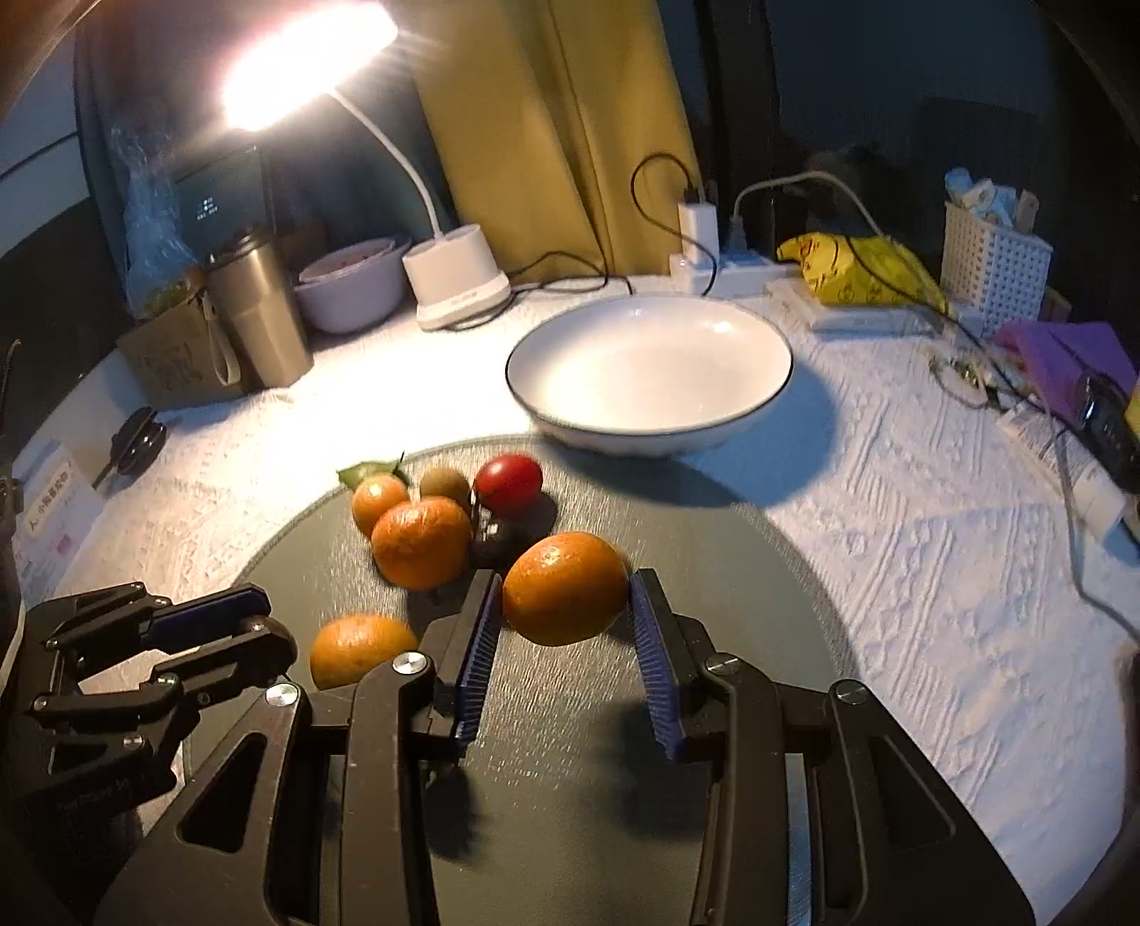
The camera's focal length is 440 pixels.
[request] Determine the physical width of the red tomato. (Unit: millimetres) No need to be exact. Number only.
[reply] 32
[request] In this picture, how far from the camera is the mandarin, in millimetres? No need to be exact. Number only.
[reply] 111
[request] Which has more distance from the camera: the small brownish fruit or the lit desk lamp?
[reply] lit desk lamp
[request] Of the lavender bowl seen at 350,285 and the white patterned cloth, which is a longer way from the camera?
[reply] lavender bowl
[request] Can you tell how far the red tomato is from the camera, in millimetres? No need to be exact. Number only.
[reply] 196
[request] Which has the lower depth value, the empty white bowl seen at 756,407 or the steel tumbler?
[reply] empty white bowl
